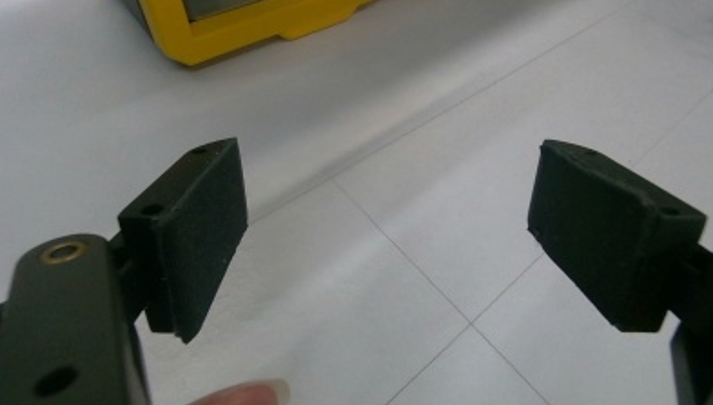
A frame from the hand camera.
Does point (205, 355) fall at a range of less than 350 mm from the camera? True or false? true
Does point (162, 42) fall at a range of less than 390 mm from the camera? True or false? true
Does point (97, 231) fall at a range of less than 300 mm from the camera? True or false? true
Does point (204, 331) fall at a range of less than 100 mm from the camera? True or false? false
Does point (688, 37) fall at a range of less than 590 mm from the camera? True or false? true
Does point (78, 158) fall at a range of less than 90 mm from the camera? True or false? false
